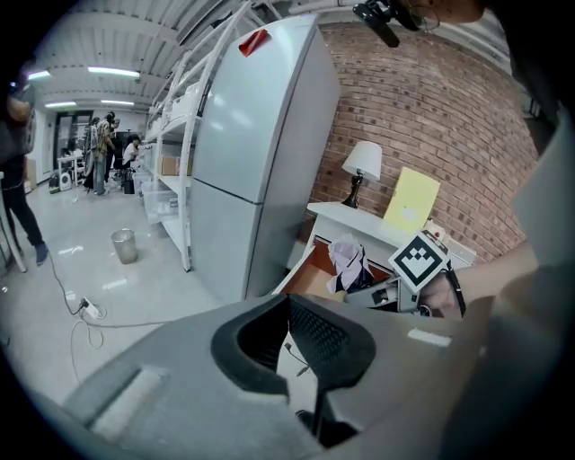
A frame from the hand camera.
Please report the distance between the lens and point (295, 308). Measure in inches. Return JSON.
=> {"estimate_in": 3.7}
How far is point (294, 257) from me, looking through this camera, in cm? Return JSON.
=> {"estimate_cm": 108.9}
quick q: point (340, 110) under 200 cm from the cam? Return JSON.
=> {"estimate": true}
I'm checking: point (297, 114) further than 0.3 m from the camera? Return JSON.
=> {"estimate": true}
